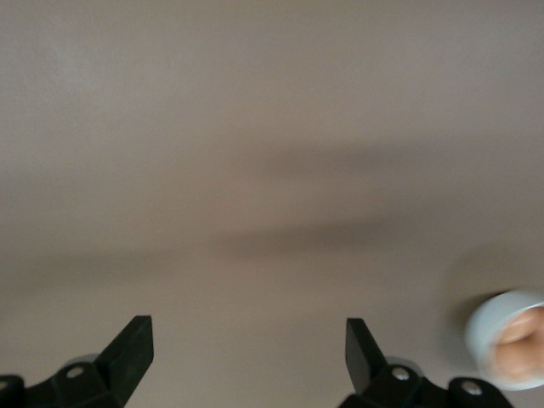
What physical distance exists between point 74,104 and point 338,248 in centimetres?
30.1

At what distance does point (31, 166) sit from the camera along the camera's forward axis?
0.312 meters

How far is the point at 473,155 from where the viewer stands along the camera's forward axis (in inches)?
14.02

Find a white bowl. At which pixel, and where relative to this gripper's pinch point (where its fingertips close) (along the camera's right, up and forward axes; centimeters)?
(486, 326), offset (25.8, -8.2, 21.5)

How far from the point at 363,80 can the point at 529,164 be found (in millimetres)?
218

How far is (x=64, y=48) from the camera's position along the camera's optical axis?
28.9cm

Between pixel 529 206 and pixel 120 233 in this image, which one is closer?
pixel 120 233

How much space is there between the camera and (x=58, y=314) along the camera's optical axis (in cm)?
35.6

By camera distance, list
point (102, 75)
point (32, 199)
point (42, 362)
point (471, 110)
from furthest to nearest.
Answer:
point (42, 362), point (471, 110), point (32, 199), point (102, 75)

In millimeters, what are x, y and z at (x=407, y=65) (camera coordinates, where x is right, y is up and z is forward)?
(132, 139, 323)

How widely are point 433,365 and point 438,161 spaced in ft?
0.890

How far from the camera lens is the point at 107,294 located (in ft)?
1.166

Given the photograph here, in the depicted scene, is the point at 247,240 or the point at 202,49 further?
the point at 247,240

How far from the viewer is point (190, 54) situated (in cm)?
30.1

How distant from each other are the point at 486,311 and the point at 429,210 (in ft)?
0.488

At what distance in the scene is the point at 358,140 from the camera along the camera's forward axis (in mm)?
339

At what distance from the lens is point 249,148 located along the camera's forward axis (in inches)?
12.97

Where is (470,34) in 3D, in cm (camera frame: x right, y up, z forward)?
(19.4, 16.9, 32.2)
